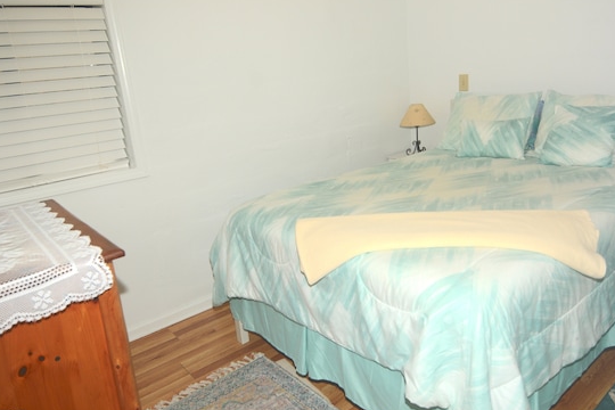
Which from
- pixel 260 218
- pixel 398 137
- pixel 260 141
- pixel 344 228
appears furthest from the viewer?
pixel 398 137

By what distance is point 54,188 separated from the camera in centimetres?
222

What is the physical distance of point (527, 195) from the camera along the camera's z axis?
193 centimetres

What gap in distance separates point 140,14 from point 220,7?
466mm

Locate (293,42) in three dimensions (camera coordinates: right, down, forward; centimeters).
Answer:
(-9, -105, 292)

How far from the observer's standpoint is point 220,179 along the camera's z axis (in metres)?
2.74

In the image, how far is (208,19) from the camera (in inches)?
100

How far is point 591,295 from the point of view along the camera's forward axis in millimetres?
1547

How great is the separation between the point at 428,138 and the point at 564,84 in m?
1.10

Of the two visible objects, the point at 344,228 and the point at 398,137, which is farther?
the point at 398,137

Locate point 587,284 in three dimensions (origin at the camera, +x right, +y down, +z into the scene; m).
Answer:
(0.93, 0.26, 1.51)

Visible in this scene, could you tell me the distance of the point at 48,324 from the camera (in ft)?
3.64

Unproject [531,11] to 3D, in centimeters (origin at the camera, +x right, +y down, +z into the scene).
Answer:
(140, -121, 280)

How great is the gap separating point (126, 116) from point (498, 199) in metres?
1.84

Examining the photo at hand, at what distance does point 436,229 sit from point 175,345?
157 centimetres

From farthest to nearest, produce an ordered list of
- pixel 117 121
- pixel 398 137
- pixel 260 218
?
pixel 398 137
pixel 117 121
pixel 260 218

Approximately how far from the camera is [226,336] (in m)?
2.48

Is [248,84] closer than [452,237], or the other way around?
[452,237]

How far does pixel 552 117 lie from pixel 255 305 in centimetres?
187

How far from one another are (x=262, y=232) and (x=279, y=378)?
0.66 meters

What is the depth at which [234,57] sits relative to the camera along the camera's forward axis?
2.67 m

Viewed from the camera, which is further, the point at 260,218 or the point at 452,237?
the point at 260,218

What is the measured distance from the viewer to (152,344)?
2.49 meters
